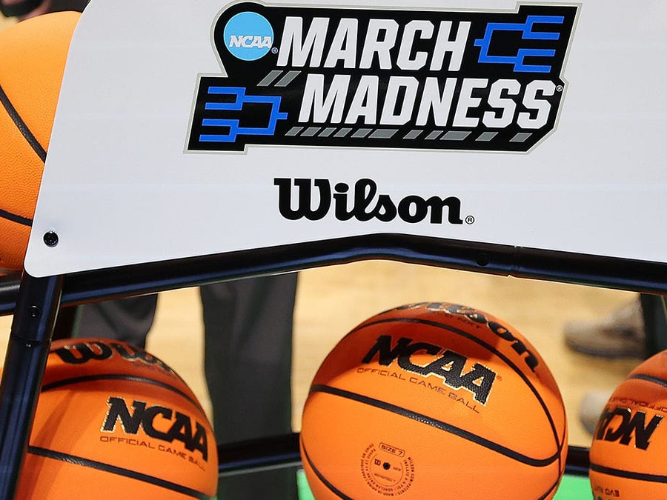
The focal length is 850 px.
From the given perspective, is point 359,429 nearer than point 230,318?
Yes

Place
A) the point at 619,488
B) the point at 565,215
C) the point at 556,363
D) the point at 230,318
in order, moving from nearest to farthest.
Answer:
the point at 565,215 → the point at 619,488 → the point at 230,318 → the point at 556,363

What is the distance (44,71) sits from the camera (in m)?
0.76

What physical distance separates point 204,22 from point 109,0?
7 cm

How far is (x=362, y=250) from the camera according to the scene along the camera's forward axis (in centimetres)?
71

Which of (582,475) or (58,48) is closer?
(58,48)

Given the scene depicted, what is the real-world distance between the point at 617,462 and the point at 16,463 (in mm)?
539

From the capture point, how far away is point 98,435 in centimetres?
78

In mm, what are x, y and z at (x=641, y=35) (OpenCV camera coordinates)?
(231, -161, 627)

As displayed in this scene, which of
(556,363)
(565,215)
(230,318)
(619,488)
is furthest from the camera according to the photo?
(556,363)

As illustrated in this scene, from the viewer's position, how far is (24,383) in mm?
711

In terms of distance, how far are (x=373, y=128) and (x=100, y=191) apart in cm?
22

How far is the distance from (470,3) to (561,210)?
0.57 ft

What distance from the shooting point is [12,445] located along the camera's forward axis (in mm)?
712

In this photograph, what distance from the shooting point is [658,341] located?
1393mm

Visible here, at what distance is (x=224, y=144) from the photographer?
26.1 inches

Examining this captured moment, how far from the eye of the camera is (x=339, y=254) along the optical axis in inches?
28.1

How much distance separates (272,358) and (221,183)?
728 mm

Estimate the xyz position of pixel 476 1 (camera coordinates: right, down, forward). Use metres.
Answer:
(0.11, -0.18, 0.63)

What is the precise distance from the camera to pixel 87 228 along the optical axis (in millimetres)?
685

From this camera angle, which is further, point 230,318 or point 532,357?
point 230,318

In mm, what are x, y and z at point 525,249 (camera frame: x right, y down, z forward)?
(158, -1, 695)

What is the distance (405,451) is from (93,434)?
28 centimetres
